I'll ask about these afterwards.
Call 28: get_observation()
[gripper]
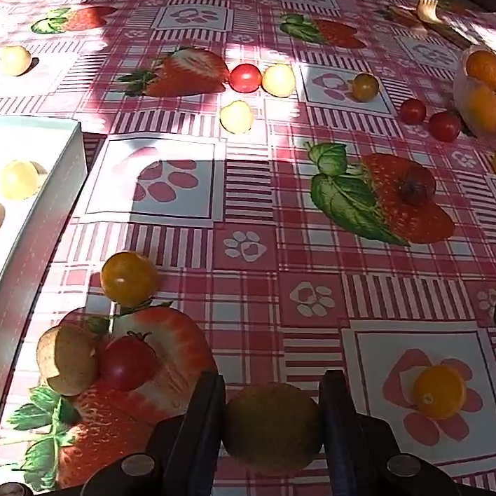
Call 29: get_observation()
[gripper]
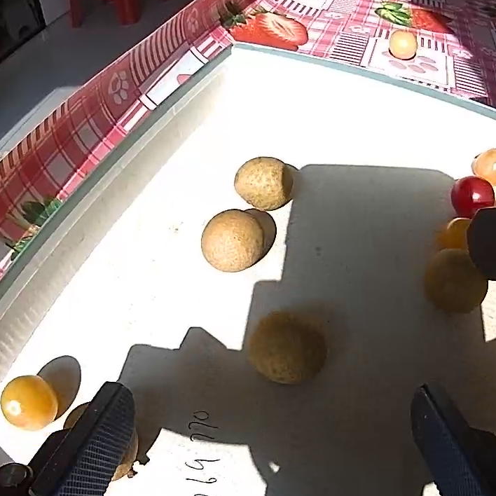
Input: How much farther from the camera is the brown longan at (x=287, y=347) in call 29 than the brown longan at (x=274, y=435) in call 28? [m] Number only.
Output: 0.036
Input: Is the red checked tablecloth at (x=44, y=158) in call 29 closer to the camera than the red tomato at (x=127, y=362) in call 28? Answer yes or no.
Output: No
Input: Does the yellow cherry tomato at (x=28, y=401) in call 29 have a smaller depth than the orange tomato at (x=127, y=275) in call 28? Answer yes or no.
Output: Yes
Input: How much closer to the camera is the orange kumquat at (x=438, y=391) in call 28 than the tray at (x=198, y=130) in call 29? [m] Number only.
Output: 0.079
